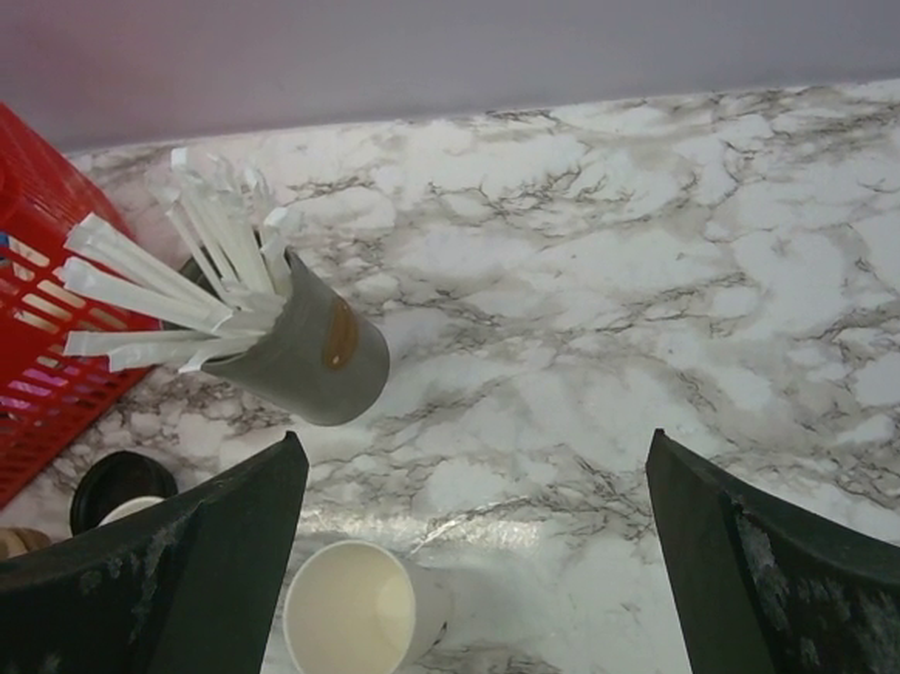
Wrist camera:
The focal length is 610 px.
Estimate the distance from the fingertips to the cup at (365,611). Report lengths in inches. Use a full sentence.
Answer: The cup at (365,611) sits 14.9 inches from the gripper's fingertips.
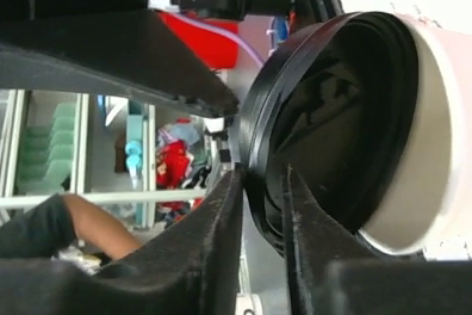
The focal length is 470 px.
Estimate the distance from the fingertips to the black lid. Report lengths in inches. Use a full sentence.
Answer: The black lid sits 1.3 inches from the gripper's fingertips.
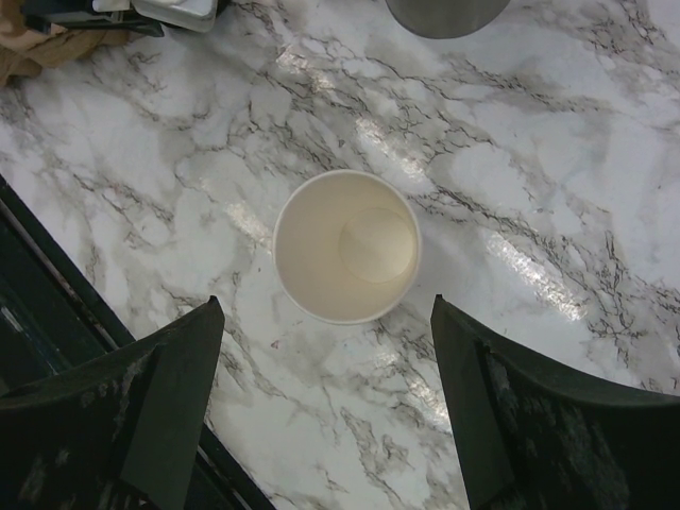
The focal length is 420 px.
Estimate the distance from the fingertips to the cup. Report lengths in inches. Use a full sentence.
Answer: The cup sits 8.0 inches from the gripper's fingertips.
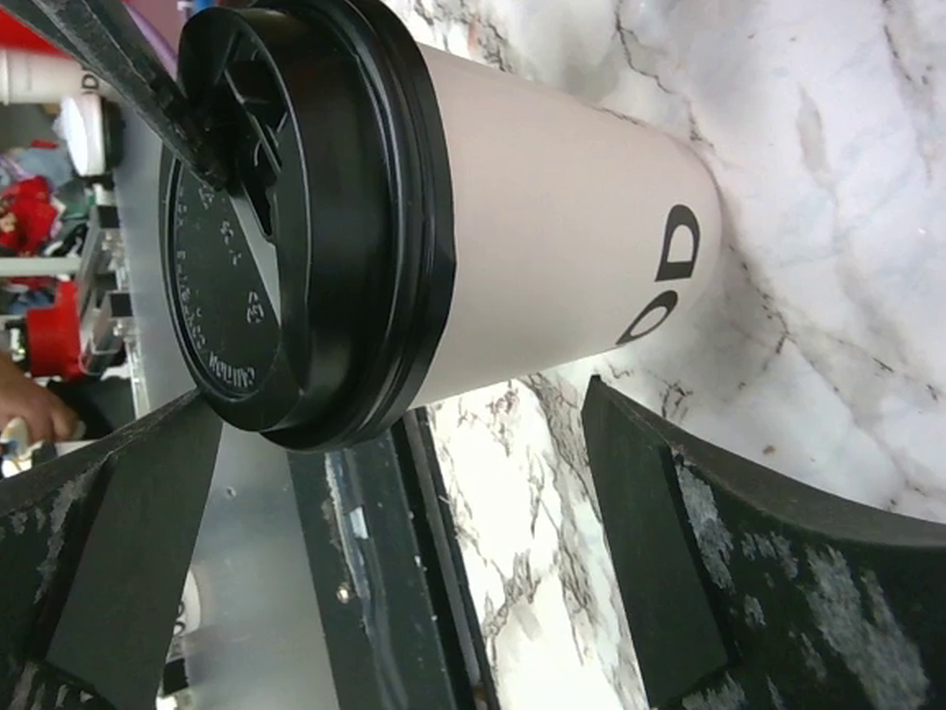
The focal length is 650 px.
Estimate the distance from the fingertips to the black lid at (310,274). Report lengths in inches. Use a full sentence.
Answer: The black lid sits 2.4 inches from the gripper's fingertips.
